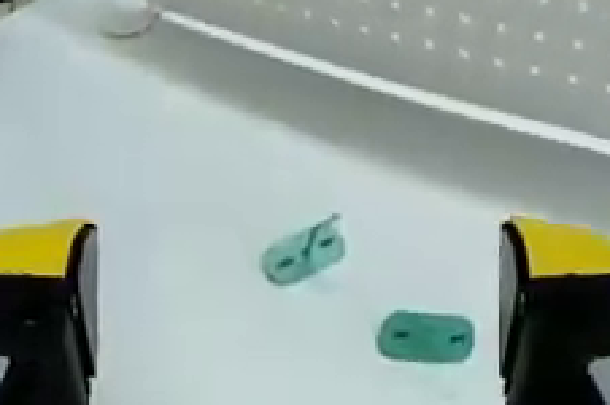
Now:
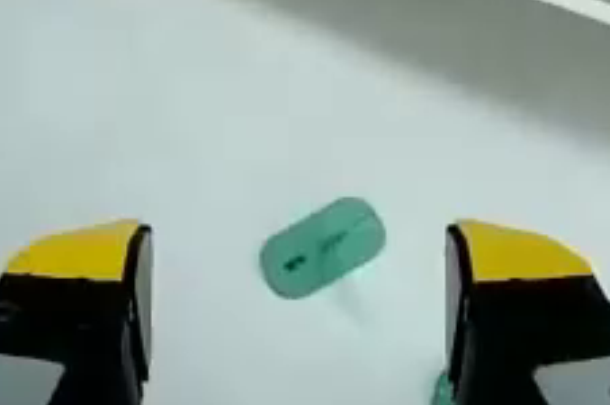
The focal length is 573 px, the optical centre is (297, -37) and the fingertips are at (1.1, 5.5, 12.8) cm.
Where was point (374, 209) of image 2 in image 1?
[340, 231]
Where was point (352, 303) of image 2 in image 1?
[327, 290]
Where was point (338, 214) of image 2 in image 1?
[318, 230]
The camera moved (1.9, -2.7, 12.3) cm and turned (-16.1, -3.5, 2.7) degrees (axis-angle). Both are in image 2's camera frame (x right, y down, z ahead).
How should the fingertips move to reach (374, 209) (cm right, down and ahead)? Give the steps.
In image 1: (340, 231)
Lens distortion: too large to triangulate
Depth by eye ≈ 18.8 cm
Right of the camera ≈ 2.7 cm
Down from the camera ≈ 8.7 cm
Offset = (right, down, depth) − fingertips = (2.7, 8.7, 18.8) − (1.1, 5.5, 12.8) = (1.6, 3.2, 6.0) cm
Between the fingers? no
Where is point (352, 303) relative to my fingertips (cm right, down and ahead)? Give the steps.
In image 1: (327, 290)
Lens distortion: significant, but it mostly cancels in the depth
With the camera's turn undone = (327, 290) rotated by (16.1, 3.5, -2.7) degrees = (368, 101)
Shift in y = 101 − 303 = -202 px
Pixels from centre = 101 − (-37) = 138 px
Depth = (focal length × move down − pixels from centre × move ahead) / shift = (573 × (-2.7) − 138 × 12.3) / (-202) = (-1547.1 − 1697.4) / (-202) = -3244.5 / (-202) = 16.1 cm
Right of the camera ≈ 1.8 cm
Down from the camera ≈ 11.0 cm
Offset = (right, down, depth) − fingertips = (1.8, 11.0, 16.1) − (1.1, 5.5, 12.8) = (0.7, 5.5, 3.3) cm
Between the fingers? no
